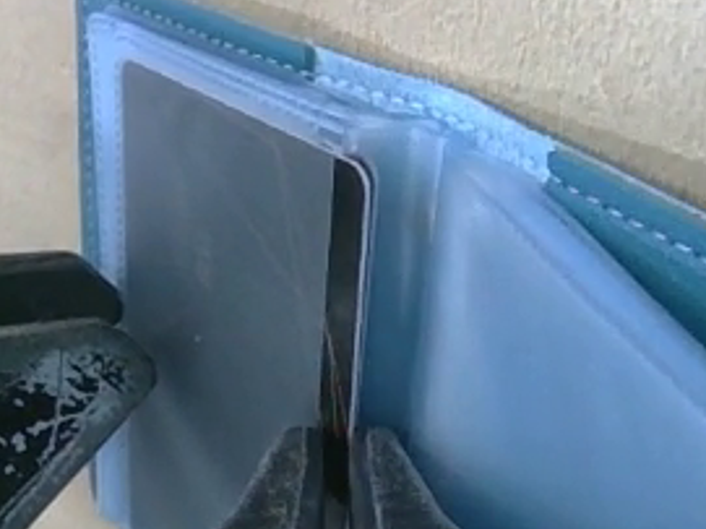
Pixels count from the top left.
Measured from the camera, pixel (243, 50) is 15.9cm away.
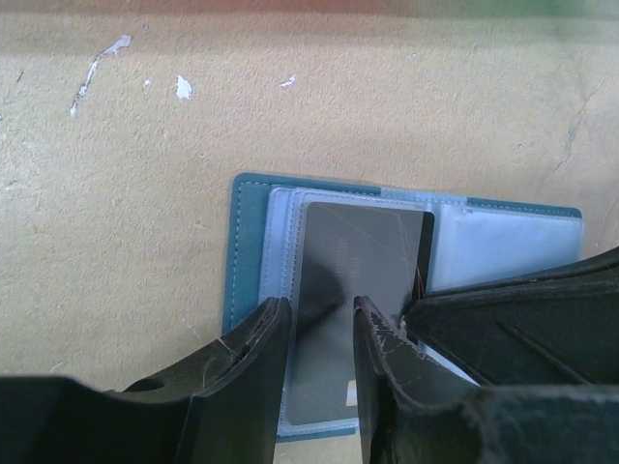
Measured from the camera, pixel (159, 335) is 14.8cm away.
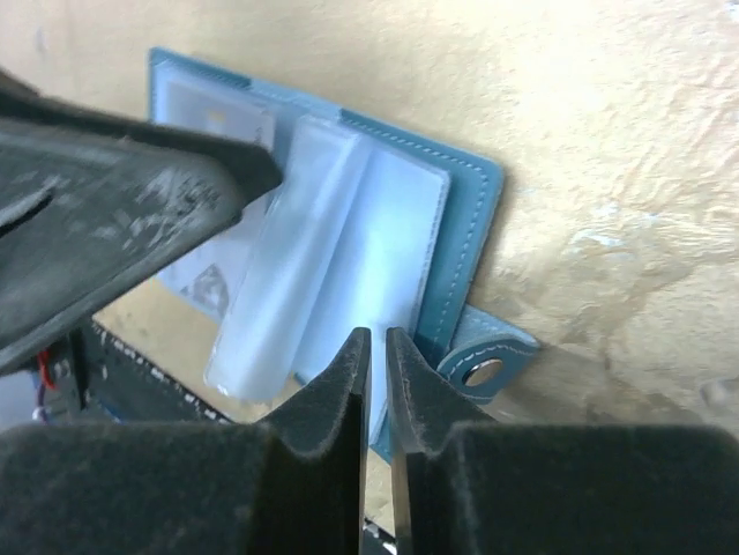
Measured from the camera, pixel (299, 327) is 17.7cm away.
